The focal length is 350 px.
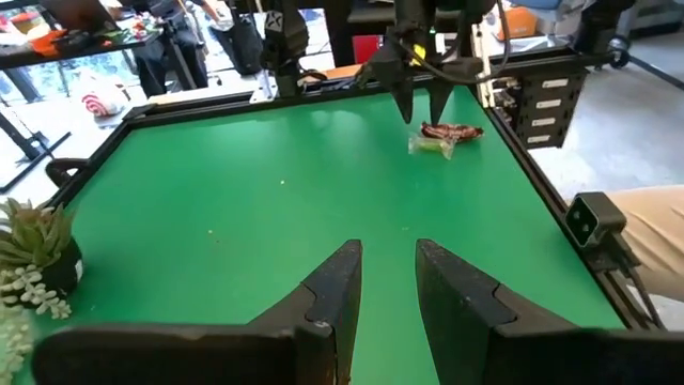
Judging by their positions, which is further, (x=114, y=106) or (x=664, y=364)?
(x=114, y=106)

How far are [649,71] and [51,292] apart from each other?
3078 millimetres

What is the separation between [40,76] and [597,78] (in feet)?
14.560

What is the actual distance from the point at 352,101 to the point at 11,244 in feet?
1.805

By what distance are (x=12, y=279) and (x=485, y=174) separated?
22.37 inches

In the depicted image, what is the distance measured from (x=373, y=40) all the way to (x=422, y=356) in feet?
3.139

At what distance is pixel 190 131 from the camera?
69.6 cm

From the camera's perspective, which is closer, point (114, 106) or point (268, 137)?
point (268, 137)

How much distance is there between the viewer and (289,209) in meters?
0.481

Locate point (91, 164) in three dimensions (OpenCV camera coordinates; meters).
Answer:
(-0.467, -0.058, 0.630)

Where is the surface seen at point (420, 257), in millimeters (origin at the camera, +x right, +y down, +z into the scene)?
(21, 17, 95)

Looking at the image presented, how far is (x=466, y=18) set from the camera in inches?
23.89

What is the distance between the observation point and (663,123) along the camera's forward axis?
1806mm

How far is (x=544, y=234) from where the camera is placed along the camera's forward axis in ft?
1.268

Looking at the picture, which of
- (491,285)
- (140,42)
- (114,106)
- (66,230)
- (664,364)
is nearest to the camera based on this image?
(664,364)

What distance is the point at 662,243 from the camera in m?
0.532

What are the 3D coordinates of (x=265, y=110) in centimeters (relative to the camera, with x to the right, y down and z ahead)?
(-16.4, -17.6, 71.5)

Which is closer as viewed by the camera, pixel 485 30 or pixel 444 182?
pixel 444 182

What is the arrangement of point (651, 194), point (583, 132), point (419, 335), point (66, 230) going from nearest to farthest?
point (419, 335) → point (66, 230) → point (651, 194) → point (583, 132)

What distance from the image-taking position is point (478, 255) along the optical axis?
1.245 feet

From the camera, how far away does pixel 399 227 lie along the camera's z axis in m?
0.426

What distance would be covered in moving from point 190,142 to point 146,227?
220mm

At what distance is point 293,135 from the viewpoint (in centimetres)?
62.5
